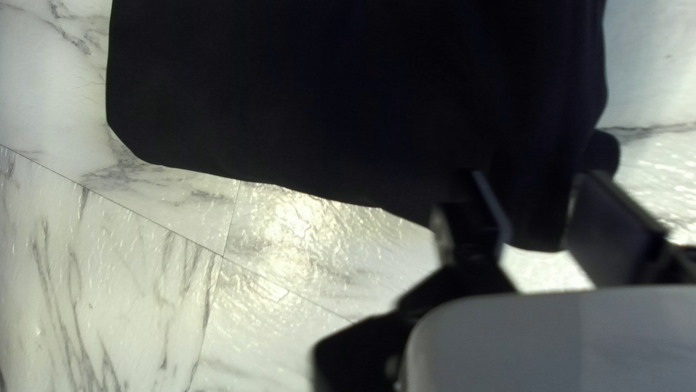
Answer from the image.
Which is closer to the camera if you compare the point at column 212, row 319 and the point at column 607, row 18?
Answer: The point at column 607, row 18
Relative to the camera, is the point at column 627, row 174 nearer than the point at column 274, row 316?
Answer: Yes
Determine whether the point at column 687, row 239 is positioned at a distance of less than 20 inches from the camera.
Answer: Yes
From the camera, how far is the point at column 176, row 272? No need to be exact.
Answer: 12 inches
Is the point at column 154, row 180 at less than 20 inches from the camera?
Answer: Yes
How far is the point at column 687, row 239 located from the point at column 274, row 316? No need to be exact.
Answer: 9 inches
